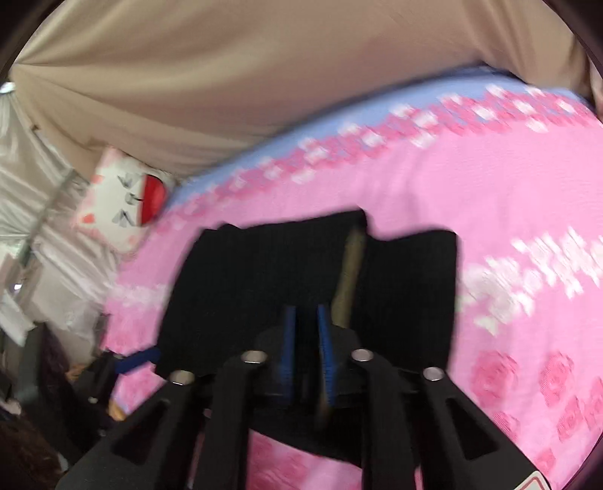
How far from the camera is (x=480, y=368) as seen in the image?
0.112 meters

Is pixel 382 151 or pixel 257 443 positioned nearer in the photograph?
pixel 257 443

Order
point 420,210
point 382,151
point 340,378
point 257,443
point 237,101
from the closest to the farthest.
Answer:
point 340,378
point 257,443
point 420,210
point 382,151
point 237,101

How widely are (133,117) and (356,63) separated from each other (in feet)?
1.803

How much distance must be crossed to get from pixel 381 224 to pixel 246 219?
23.0 centimetres

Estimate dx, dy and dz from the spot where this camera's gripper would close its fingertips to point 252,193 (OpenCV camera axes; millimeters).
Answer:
(-96, -146, 290)

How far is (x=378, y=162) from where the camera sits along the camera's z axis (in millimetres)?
283

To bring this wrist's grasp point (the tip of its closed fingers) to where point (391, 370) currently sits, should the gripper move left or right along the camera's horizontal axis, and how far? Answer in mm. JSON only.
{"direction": "right", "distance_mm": 29}

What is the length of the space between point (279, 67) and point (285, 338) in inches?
17.10

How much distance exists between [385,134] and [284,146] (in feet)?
0.772

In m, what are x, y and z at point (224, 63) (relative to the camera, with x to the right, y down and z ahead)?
(-0.146, -0.345, 0.303)

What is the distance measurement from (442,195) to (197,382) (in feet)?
0.821

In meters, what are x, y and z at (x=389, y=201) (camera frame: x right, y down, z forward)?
(0.094, -0.055, 0.238)

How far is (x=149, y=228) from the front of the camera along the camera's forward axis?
0.697 metres

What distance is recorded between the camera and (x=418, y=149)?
10.09 inches

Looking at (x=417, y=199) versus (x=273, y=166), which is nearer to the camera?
(x=417, y=199)

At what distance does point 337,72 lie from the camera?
0.332 m

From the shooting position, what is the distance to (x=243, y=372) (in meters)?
0.068

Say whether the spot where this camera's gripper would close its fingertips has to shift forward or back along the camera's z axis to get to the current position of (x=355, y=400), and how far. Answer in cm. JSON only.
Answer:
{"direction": "back", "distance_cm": 6.3}

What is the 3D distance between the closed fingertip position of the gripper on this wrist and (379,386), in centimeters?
7.2

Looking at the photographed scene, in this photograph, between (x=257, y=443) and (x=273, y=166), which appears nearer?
(x=257, y=443)

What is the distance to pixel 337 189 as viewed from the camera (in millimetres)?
295

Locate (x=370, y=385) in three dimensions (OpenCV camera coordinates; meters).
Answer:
(0.021, 0.042, 0.061)

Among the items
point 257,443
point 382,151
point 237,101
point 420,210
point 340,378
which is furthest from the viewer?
point 237,101

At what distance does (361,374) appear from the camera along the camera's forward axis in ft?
0.232

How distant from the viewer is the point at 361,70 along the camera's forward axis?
323mm

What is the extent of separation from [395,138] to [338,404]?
33.5 cm
